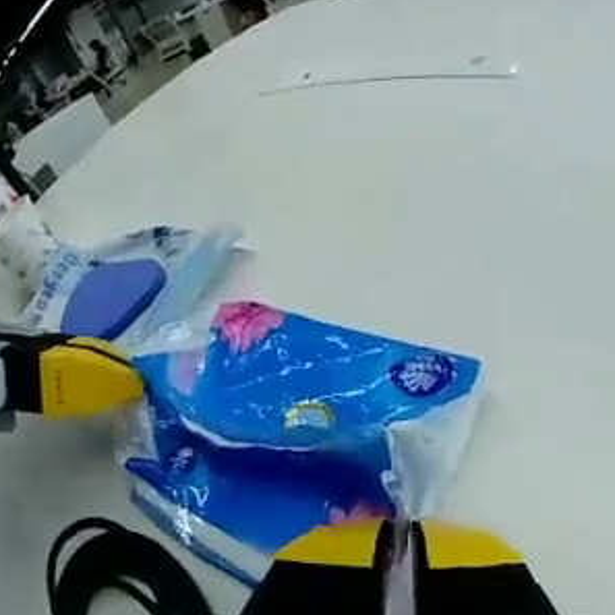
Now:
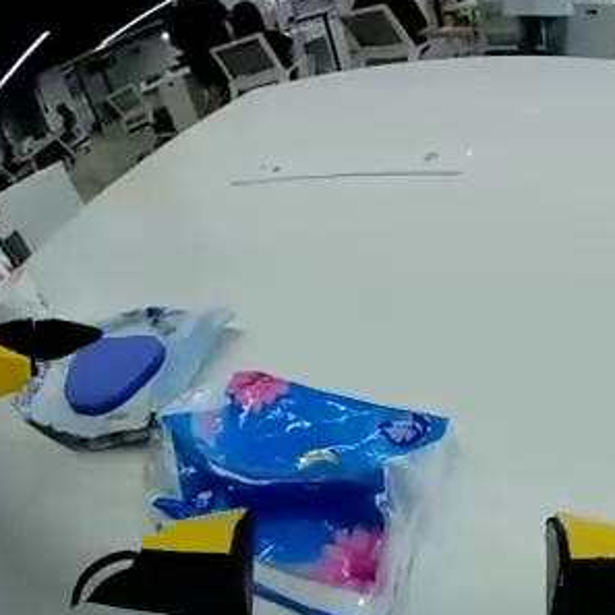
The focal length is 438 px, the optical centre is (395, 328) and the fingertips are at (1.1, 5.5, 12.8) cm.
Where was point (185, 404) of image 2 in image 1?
[161, 343]
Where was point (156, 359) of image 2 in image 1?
[154, 286]
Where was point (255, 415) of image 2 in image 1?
[242, 354]
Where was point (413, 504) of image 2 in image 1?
[428, 480]
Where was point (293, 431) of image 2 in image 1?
[286, 374]
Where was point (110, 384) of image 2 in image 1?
[104, 316]
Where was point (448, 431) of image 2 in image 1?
[479, 379]
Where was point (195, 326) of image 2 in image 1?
[198, 247]
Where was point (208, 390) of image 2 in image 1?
[187, 325]
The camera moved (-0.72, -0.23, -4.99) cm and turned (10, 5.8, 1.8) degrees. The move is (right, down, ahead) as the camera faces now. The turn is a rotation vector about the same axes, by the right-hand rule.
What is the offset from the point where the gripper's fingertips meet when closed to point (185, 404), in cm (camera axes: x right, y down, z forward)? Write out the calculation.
Same point in image 1: (161, 343)
Lens distortion: noticeable, but triangulation still works here
Without the rotation = (161, 343) rotated by (-10, -5.8, -1.8) degrees = (96, 433)
Parallax in x = 96 - 185 = -89 px
Pixels from centre = 96 - 395 = -299 px
Depth = (focal length × move right - pixels from centre × move ahead) / parallax = (438 × (-0.72) - (-299) × (-4.99)) / (-89) = (-315.36 - 1492.01) / (-89) = -1807.37 / (-89) = 20.3 cm
Right of the camera ≈ -10.8 cm
Down from the camera ≈ 3.9 cm
From the fingertips = (right, down, depth) - fingertips = (-10.8, 3.9, 20.3) - (1.1, 5.5, 12.8) = (-11.9, -1.6, 7.5) cm
Between the fingers? no
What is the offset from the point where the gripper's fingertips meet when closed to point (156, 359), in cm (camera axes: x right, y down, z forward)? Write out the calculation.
Same point in image 1: (154, 286)
Lens distortion: noticeable, but triangulation still works here
Without the rotation = (154, 286) rotated by (-10, -5.8, -1.8) degrees = (92, 371)
Parallax in x = 92 - 156 = -64 px
Pixels from centre = 92 - 395 = -303 px
Depth = (focal length × move right - pixels from centre × move ahead) / parallax = (438 × (-0.72) - (-303) × (-4.99)) / (-64) = (-315.36 - 1511.97) / (-64) = -1827.33 / (-64) = 28.6 cm
Right of the camera ≈ -17.6 cm
Down from the camera ≈ 2.3 cm
From the fingertips = (right, down, depth) - fingertips = (-17.6, 2.3, 28.6) - (1.1, 5.5, 12.8) = (-18.7, -3.2, 15.8) cm
Between the fingers? no
